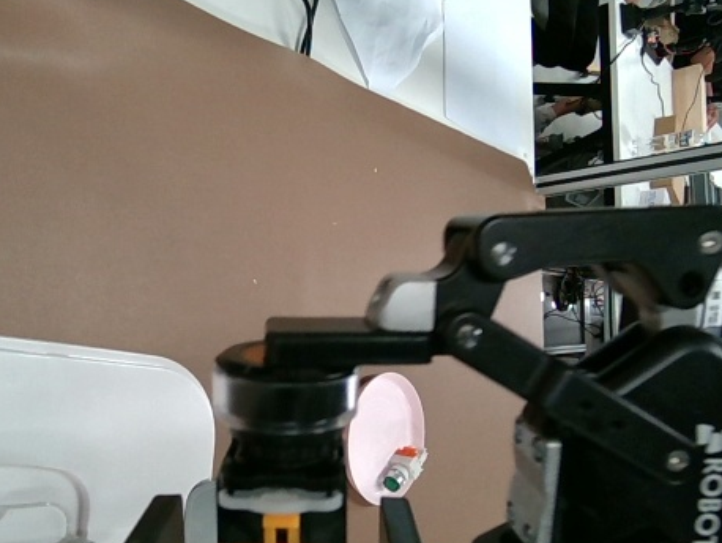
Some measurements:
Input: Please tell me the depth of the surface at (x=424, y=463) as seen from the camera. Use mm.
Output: 933
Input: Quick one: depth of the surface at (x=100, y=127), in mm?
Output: 550
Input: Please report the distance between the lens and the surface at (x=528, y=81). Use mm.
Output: 1333
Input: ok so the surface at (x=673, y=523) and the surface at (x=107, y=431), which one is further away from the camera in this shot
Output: surface at (x=107, y=431)
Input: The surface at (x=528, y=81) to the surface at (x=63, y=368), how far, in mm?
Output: 1201
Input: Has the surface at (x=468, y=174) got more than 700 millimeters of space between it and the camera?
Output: Yes.
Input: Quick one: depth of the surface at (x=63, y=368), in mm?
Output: 354
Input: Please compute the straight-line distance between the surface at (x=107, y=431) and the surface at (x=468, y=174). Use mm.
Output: 860
